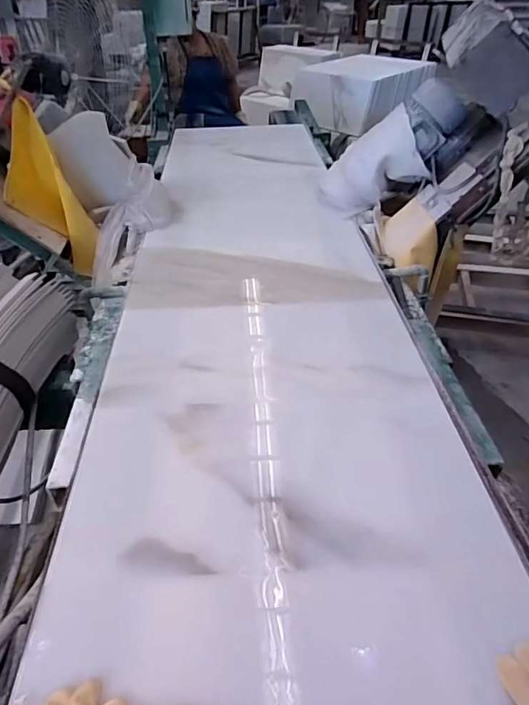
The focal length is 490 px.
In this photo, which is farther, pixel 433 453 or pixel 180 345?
pixel 180 345

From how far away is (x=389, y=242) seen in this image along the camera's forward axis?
1296mm

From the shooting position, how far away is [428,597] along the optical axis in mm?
601

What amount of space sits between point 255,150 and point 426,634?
5.594ft

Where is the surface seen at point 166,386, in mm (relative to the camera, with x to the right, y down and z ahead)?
(-174, 60, 859)

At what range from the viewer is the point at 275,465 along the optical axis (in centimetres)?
73.1

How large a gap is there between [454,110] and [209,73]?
5.300ft

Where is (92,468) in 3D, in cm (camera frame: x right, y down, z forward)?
(-26.0, 17.6, 73.0)

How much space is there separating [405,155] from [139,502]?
1061 mm

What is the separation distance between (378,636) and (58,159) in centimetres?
122.2

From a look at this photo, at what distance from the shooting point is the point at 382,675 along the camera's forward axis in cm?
53.9

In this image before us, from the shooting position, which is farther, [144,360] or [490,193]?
[490,193]

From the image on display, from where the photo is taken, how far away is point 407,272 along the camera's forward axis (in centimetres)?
122.4

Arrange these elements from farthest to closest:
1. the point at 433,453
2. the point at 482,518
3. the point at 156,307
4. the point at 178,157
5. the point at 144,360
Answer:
the point at 178,157, the point at 156,307, the point at 144,360, the point at 433,453, the point at 482,518

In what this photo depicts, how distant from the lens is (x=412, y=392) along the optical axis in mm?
851

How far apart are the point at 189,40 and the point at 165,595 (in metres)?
2.584

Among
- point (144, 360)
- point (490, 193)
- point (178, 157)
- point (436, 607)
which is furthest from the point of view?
point (178, 157)

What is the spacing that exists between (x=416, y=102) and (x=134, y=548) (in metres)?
1.248

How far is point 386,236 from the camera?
4.332 ft

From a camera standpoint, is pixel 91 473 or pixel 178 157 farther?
pixel 178 157

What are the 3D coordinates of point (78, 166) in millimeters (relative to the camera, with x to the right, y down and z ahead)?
(-485, -484, 1242)

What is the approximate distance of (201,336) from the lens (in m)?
0.955

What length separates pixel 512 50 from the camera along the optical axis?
1029 millimetres
